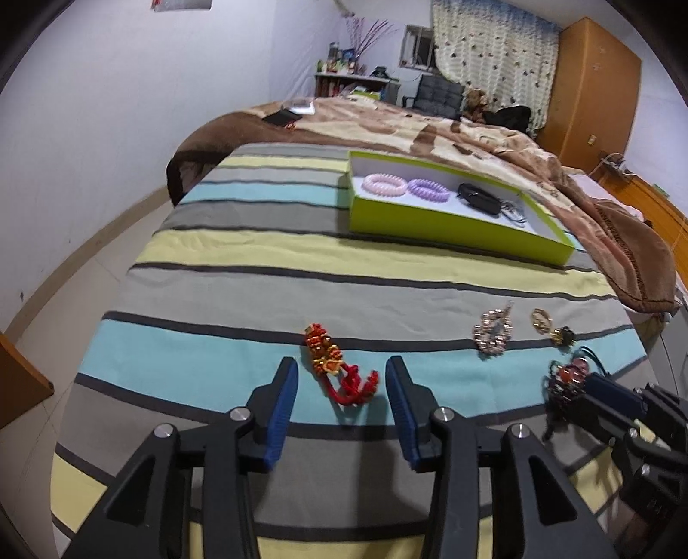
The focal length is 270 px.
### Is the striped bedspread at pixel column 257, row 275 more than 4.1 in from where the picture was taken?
yep

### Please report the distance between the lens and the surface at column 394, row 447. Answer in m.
0.108 m

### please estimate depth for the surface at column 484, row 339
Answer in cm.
15.5 cm

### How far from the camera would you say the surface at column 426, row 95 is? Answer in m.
1.874 m

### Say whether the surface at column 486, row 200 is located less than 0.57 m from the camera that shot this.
yep

